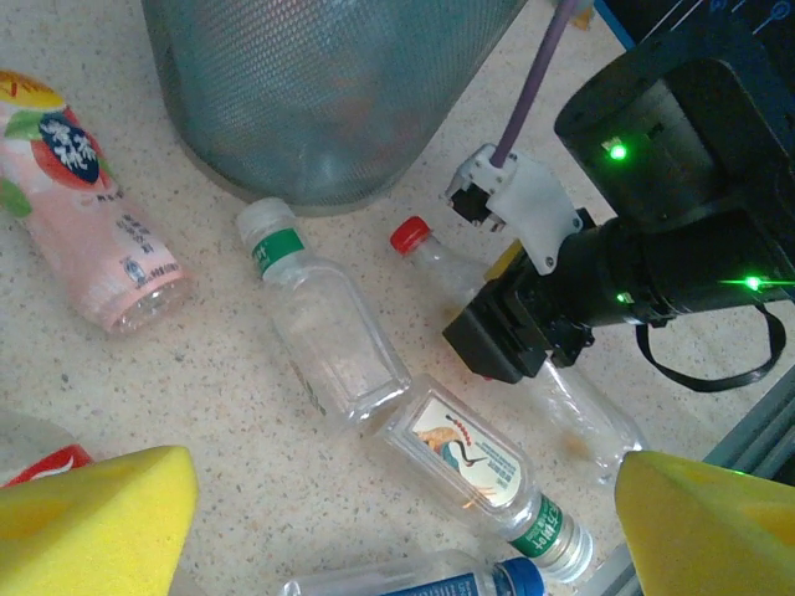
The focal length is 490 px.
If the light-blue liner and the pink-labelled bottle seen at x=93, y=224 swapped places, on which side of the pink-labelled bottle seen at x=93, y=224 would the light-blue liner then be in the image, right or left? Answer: left
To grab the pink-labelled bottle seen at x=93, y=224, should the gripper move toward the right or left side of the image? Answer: left
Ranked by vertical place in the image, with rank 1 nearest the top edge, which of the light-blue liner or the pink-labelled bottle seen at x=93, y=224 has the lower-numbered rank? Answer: the light-blue liner
